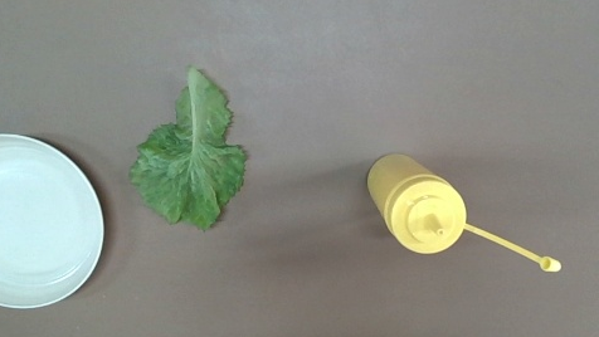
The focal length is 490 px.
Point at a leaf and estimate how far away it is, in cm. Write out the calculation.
Position in the image: (186, 172)
Edges: (159, 213), (227, 108)
Size in pixels = √((227 − 159)² + (213 − 108)²) = 125 px
Physical size ≈ 13.9 cm
Depth = focal length × physical size / size in pixels = 490 × 13.9 / 125 = 54.5 cm
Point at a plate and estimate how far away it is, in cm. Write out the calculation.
Position in the image: (10, 214)
Edges: (11, 135), (11, 307)
Size in pixels = 307 − 135 = 172 px
Physical size ≈ 19.9 cm
Depth = focal length × physical size / size in pixels = 490 × 19.9 / 172 = 56.7 cm
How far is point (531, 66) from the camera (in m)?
0.53
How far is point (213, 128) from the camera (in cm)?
52.8
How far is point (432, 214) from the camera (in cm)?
38.1
